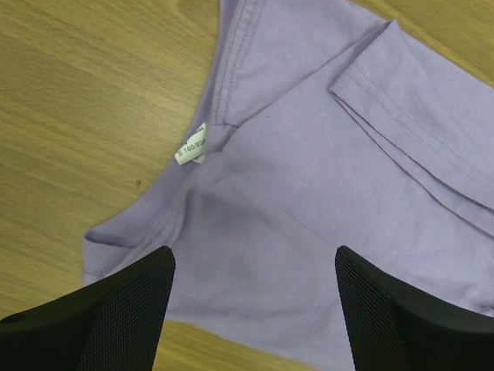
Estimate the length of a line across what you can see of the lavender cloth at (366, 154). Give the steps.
Real size ≈ 22.6 cm
Edge pixels: (283, 355), (414, 40)
Apparent size = √((414 - 283)² + (355 - 40)²) = 341 px
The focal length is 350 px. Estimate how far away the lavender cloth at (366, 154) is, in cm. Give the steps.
Depth = focal length × real size / apparent size = 350 × 22.6 / 341 = 23.2 cm
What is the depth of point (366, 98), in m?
0.218
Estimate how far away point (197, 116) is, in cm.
20.5
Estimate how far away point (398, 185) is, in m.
0.231
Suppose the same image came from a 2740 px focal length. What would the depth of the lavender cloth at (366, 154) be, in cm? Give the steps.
Depth = focal length × real size / apparent size = 2740 × 22.6 / 341 = 181.6 cm
